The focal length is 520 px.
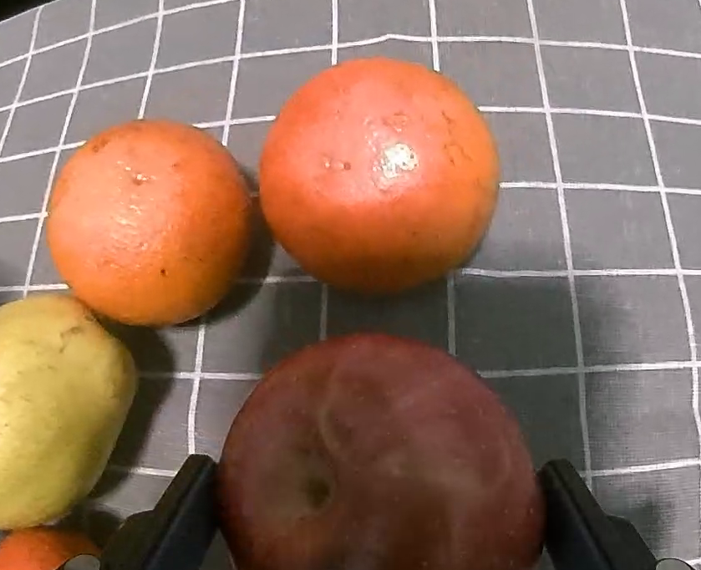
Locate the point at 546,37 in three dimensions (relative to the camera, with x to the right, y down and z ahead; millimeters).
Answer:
(76, -100, 178)

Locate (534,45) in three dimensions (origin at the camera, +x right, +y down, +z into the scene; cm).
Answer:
(7.0, -9.6, 17.9)

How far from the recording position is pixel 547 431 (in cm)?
13.9

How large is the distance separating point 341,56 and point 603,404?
0.157 metres

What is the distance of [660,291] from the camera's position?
148 mm

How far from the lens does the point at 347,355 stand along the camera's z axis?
0.099m

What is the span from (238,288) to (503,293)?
0.280 ft

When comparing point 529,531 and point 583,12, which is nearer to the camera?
point 529,531

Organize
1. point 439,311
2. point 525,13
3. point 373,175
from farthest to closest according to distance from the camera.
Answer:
point 525,13 → point 439,311 → point 373,175

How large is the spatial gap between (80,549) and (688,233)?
0.219 meters

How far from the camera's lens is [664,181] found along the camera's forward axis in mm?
160

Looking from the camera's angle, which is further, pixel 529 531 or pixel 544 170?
pixel 544 170

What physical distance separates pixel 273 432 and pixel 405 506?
0.031m

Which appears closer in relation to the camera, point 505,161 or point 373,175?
point 373,175

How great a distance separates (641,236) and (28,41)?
0.300 metres

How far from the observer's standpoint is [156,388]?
15.9 centimetres

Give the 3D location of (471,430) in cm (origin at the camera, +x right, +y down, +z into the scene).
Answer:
(2.1, 2.6, 8.7)

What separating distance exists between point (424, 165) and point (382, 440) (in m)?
0.065

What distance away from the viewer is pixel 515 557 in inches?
3.19

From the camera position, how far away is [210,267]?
0.441 ft

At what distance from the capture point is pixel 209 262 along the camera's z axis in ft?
0.437

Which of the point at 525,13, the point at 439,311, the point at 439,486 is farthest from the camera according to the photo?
the point at 525,13

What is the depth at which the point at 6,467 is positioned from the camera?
101mm
